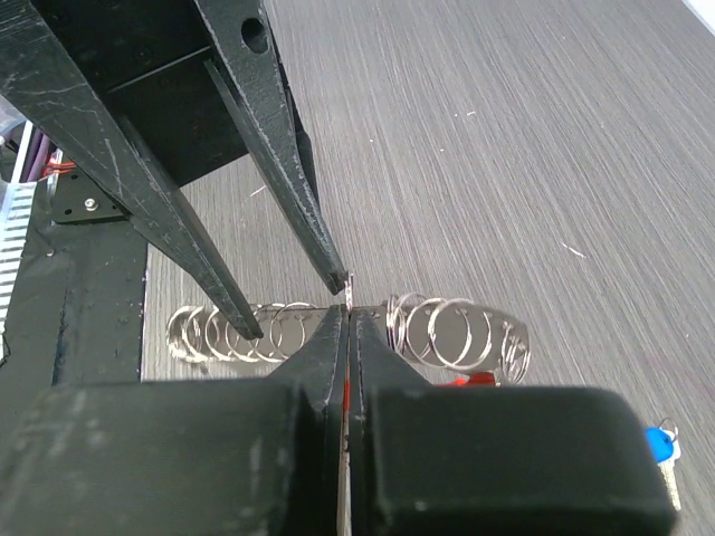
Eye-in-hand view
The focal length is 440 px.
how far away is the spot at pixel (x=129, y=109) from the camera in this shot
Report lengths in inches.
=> 5.8 inches
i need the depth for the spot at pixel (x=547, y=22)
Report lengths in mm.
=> 564 millimetres
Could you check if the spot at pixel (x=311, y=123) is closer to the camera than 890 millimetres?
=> Yes
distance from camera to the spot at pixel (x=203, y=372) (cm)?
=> 32.8 centimetres
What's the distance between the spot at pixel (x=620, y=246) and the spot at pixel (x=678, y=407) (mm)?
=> 144 millimetres
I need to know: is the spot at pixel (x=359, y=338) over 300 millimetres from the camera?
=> No
